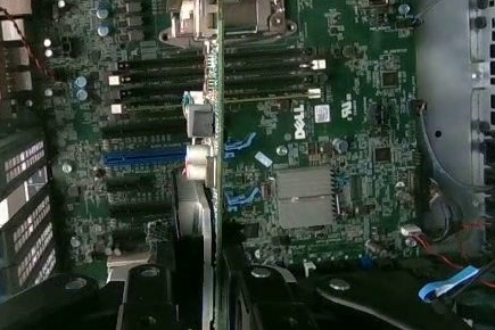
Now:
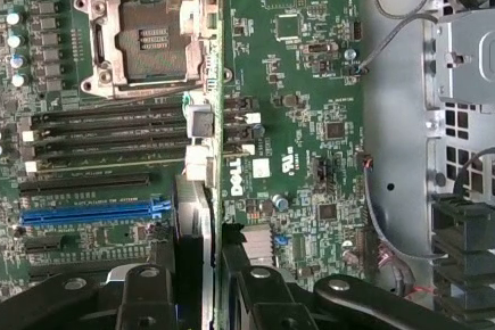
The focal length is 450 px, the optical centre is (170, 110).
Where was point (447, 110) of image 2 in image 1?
[492, 62]
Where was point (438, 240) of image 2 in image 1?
[492, 171]
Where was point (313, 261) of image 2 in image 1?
[369, 200]
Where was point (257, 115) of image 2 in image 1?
[323, 61]
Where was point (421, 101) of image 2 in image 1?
[467, 54]
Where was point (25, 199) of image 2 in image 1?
[106, 142]
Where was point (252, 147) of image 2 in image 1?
[318, 91]
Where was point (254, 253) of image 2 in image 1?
[315, 191]
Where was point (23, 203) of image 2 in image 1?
[103, 145]
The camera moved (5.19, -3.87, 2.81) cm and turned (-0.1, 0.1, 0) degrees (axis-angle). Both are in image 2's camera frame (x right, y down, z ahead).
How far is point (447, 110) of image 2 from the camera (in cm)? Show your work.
Same point in image 1: (492, 62)
Lens distortion: small
Corrected for the turn = (492, 62) rotated by (0.1, -0.1, 0) degrees = (491, 61)
Disparity in y = 61 - 110 = -49 px
Pixels from centre = 61 - 110 = -49 px
Depth = (focal length * move down - pixels from centre * move ahead) / disparity = (450 * (-3.87) - (-49) * 2.81) / (-49) = (-1741.5 - (-137.69)) / (-49) = -1603.81 / (-49) = 32.7 cm
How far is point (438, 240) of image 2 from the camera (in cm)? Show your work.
Same point in image 1: (492, 171)
Lens distortion: too large to triangulate
Estimated depth ≈ 27.1 cm
